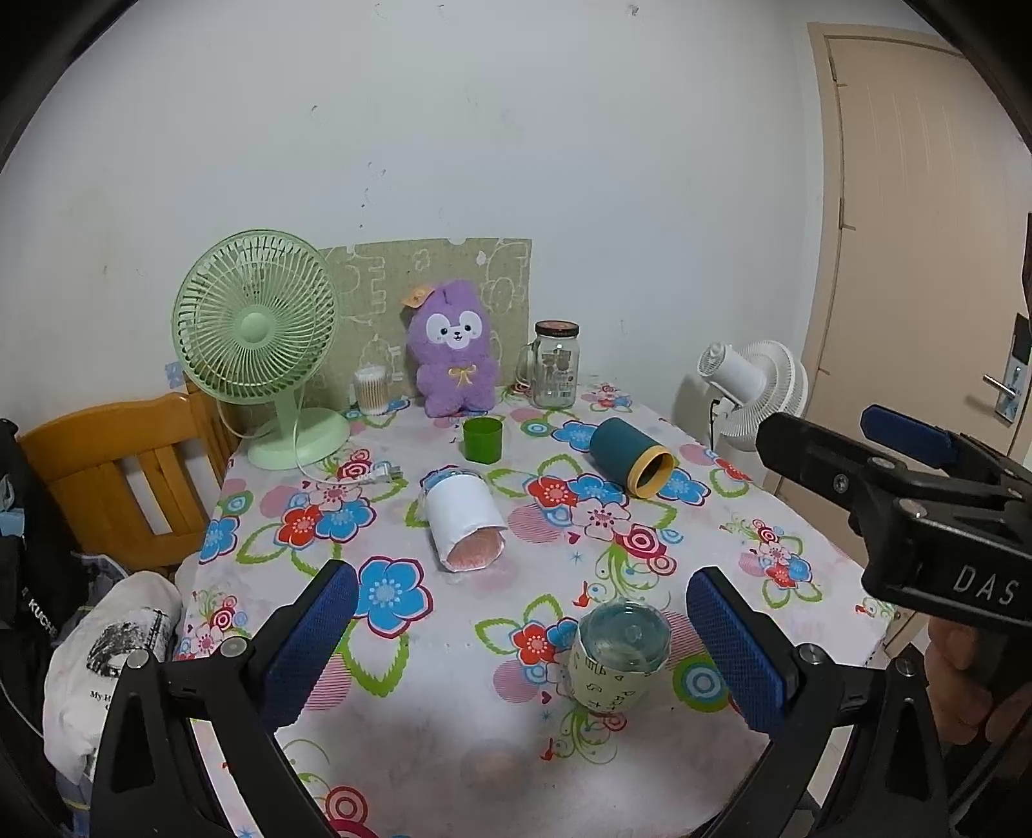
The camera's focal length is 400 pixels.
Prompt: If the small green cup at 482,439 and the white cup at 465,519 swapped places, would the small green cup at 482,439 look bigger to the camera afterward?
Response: yes

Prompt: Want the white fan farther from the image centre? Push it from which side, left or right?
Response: left

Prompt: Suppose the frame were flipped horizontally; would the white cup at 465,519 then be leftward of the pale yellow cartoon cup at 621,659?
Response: no

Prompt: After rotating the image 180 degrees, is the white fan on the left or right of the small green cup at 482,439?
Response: left

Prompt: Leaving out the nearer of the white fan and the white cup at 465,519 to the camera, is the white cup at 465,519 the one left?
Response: no

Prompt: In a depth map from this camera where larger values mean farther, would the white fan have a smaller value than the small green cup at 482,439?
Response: no

